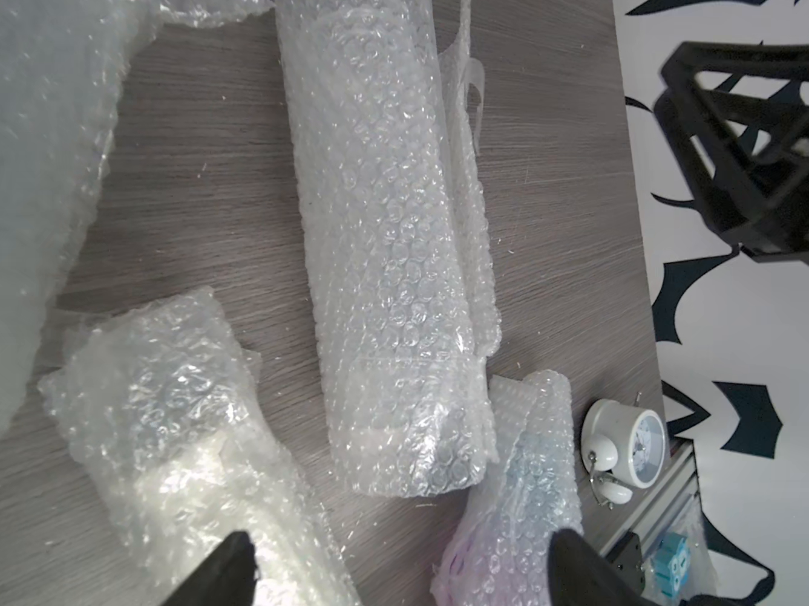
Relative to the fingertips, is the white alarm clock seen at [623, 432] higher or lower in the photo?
In the photo, the white alarm clock seen at [623, 432] appears higher than the fingertips.
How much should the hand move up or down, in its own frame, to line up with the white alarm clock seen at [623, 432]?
It's 180 millimeters down in the gripper's frame.
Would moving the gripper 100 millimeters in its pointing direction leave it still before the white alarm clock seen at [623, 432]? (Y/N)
Y
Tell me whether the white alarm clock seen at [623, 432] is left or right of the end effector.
Hmm, right.
